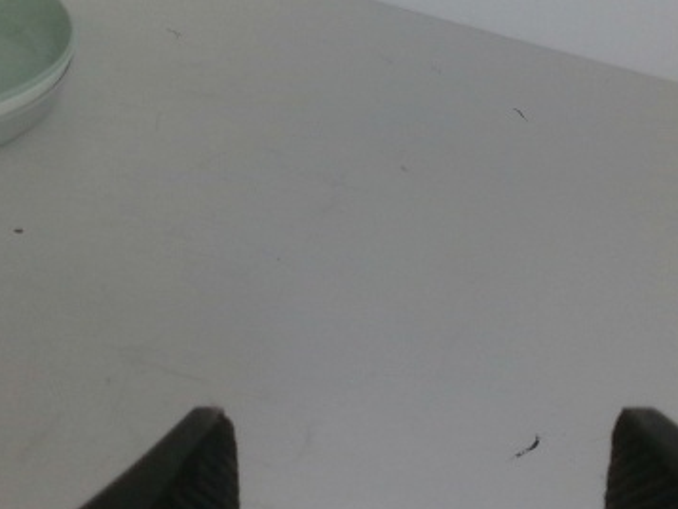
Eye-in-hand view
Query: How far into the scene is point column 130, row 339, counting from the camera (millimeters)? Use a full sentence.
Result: The photo places point column 130, row 339 at a depth of 313 millimeters.
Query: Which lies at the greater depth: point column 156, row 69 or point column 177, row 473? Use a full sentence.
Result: Of point column 156, row 69 and point column 177, row 473, the one with the larger depth is point column 156, row 69.
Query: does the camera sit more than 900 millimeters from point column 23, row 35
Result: No
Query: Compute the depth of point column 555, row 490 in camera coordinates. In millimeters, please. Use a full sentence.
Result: The estimated depth of point column 555, row 490 from the camera is 287 millimeters.
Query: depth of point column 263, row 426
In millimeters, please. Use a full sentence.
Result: From where the picture was taken, point column 263, row 426 is about 293 millimeters away.
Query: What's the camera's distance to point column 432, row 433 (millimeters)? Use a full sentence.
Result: The z-distance from the camera to point column 432, row 433 is 297 millimeters.
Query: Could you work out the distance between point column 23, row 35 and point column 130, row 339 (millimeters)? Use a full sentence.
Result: The vector from point column 23, row 35 to point column 130, row 339 has a length of 225 millimeters.
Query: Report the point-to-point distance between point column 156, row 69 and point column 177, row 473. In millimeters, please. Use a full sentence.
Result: The distance from point column 156, row 69 to point column 177, row 473 is 401 millimeters.
